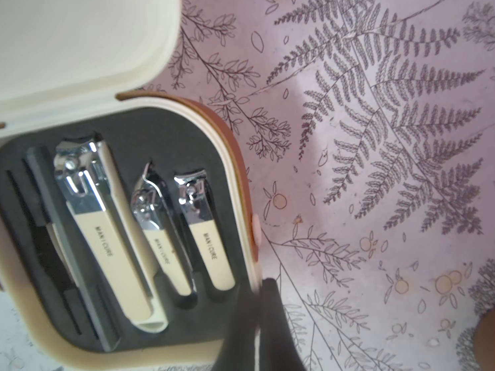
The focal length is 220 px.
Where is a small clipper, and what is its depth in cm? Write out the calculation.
Pixel: (191, 183)
Endpoints: (188, 174), (220, 290)
Span in pixels = sqrt((220 - 188)^2 + (290 - 174)^2) = 120 px
Actual span ≈ 4.9 cm
Distance from the camera = focal length * actual span / span in pixels = 220 * 4.9 / 120 = 9.0 cm
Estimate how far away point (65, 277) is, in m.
0.097
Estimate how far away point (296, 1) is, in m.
0.117
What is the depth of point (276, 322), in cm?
7.0
